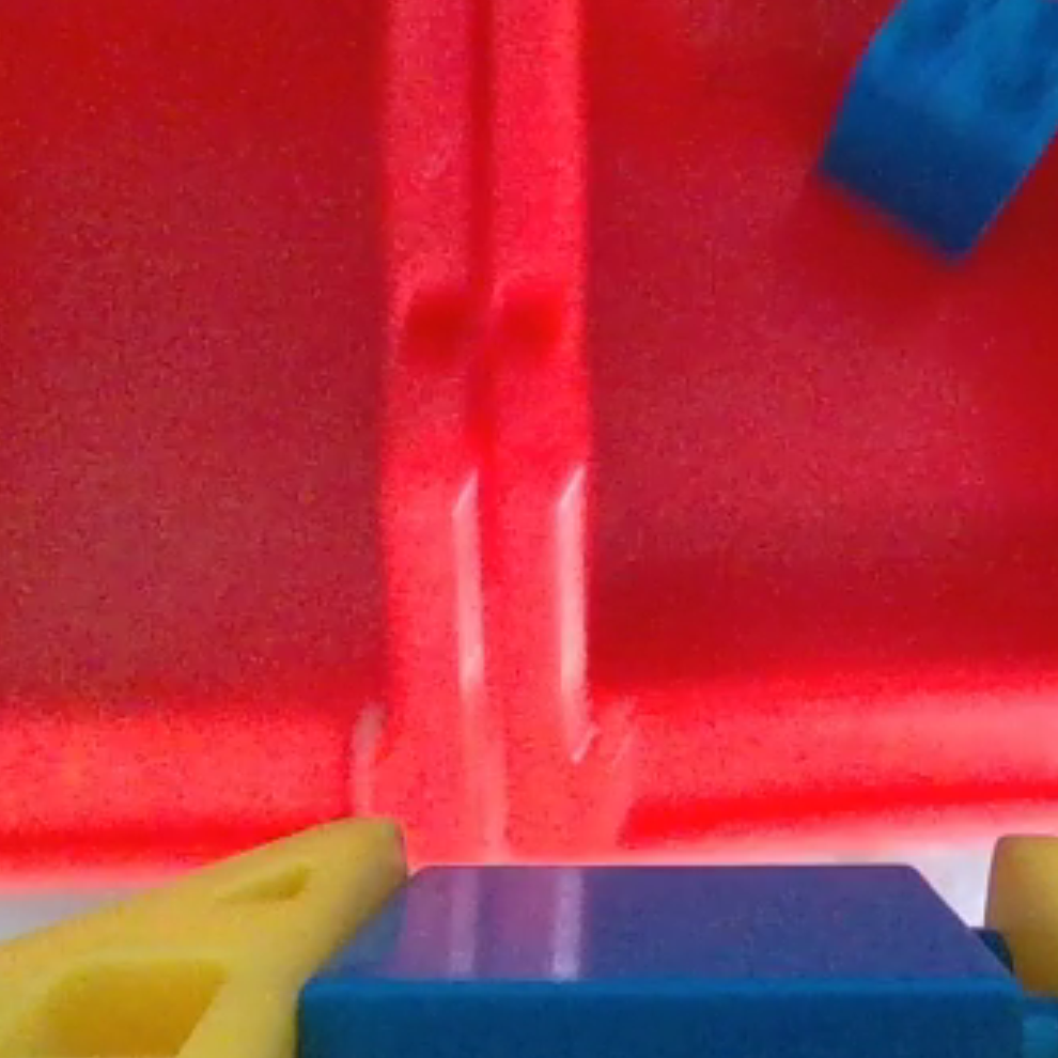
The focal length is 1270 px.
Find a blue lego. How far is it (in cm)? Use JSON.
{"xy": [976, 72], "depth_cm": 19.5}
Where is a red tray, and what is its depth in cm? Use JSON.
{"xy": [306, 360], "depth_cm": 20.9}
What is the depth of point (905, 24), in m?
0.20
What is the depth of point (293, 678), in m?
0.20
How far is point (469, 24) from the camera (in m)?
0.14
